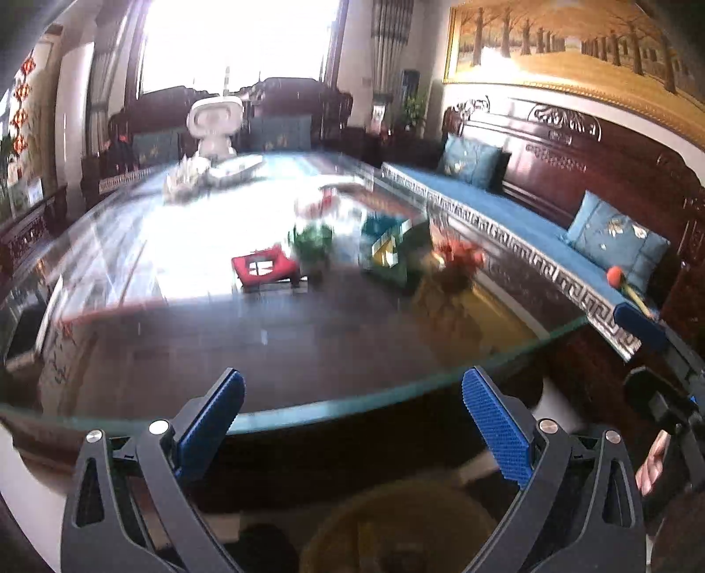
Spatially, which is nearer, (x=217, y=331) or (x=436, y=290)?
(x=217, y=331)

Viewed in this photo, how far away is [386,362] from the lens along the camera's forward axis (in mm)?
207

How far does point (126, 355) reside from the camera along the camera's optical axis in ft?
0.541

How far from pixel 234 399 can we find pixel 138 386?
12.6 cm

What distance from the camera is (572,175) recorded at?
93.4 cm

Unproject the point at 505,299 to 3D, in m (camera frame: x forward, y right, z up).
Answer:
(0.307, 0.192, -0.006)

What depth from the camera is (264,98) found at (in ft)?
5.653

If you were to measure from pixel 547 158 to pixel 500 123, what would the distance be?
44.4 cm

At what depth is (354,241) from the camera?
0.384 meters

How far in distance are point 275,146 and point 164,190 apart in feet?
5.452

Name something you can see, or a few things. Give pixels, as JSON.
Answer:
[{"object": "round yellow waste bin", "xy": [399, 529]}]

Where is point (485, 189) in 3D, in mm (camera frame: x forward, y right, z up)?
(1434, 801, 638)

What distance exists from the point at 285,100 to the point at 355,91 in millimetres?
644

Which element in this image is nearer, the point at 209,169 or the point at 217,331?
the point at 217,331

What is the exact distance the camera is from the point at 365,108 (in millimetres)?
2057

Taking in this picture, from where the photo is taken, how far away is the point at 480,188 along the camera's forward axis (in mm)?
1445

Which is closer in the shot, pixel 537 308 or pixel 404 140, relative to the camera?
pixel 537 308

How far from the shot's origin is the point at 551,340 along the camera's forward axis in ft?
0.817
